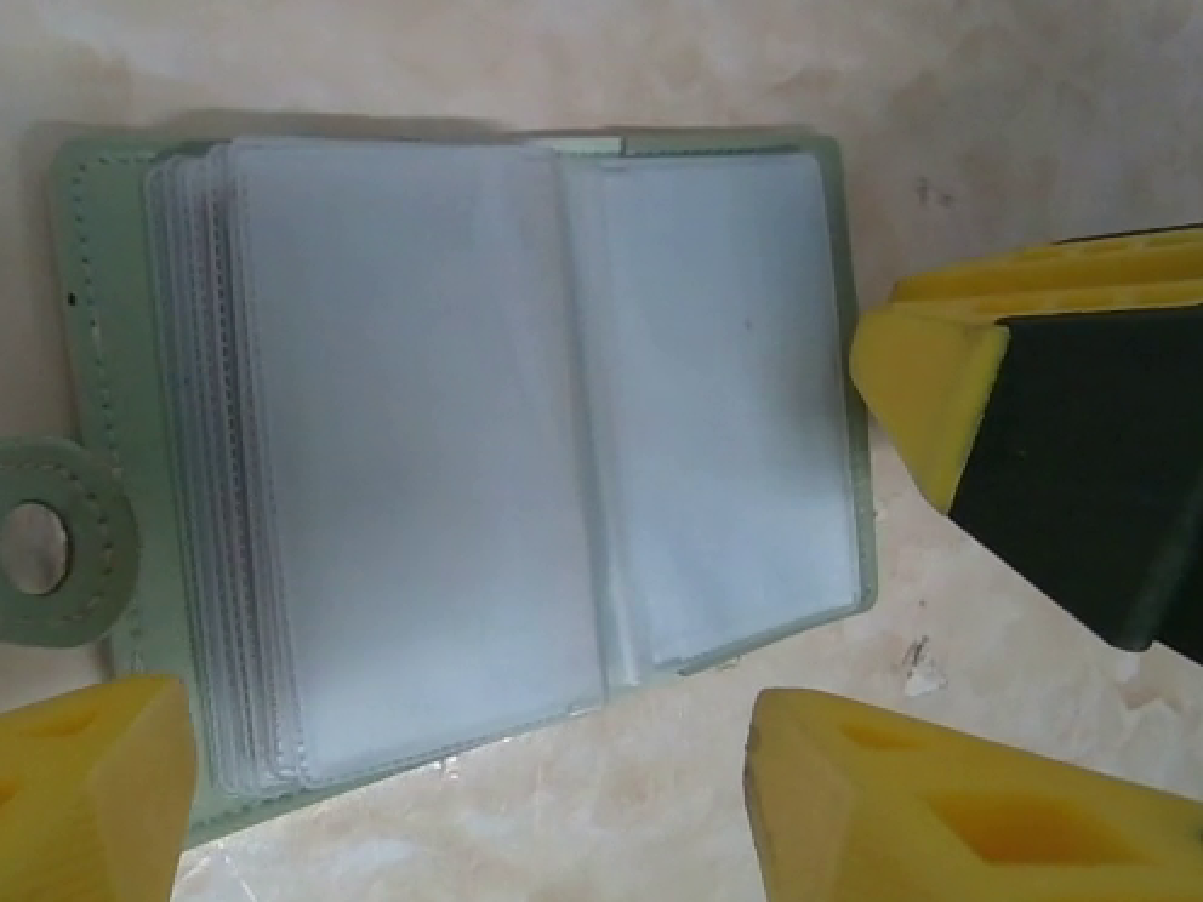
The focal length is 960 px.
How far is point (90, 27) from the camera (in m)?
0.139
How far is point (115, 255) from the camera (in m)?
0.134
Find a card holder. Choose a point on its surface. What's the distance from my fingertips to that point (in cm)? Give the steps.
Where the fingertips would meet: at (472, 729), depth ≈ 9.4 cm
Card holder: at (476, 432), depth ≈ 15.9 cm
Ahead = object depth - fingertip depth = 15.9 - 9.4 = 6.5 cm
Right of the fingertips ≈ 0.1 cm
Down from the fingertips ≈ -2.6 cm
Total distance = sqrt(ahead^2 + right^2 + down^2) = sqrt(6.5^2 + 0.1^2 + (-2.6)^2) = 7.0 cm
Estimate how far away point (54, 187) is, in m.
0.132
